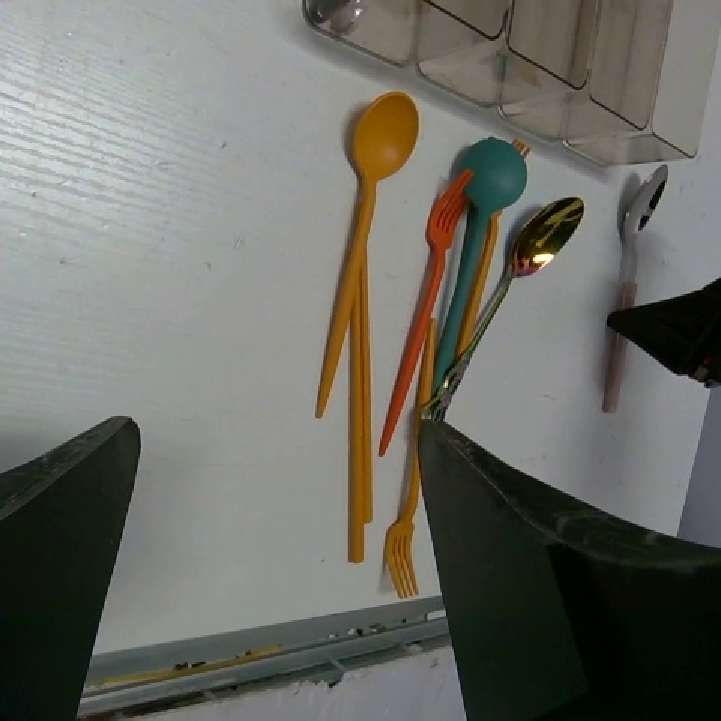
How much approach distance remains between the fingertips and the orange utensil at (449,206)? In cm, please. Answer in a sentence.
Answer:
In the pointing direction, the distance still to close between the jaws and the orange utensil at (449,206) is 22.0cm.
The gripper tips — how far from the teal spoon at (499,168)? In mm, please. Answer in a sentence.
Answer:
Right now, the teal spoon at (499,168) is 272mm from the gripper tips.
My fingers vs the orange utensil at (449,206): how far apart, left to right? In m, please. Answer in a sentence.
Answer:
Measured sideways from the fingers, the position of the orange utensil at (449,206) is 0.097m to the right.
